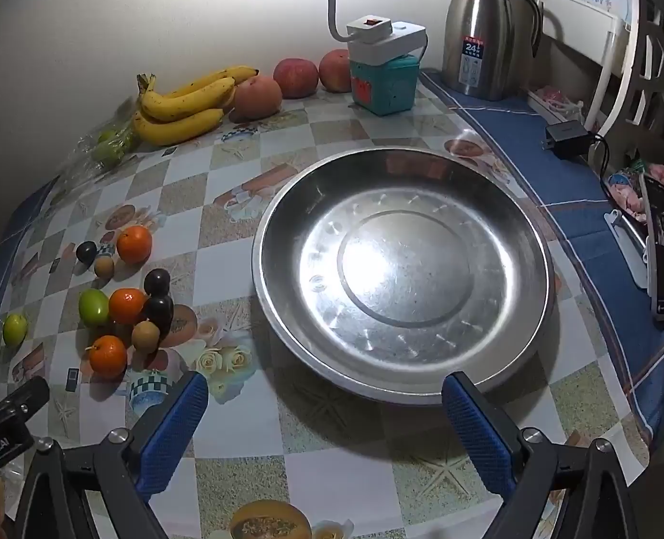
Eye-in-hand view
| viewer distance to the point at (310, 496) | 14.2 cm |
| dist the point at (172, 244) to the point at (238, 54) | 37.9 cm |
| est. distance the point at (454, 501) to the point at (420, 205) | 24.6 cm |
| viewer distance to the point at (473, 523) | 11.7 cm |
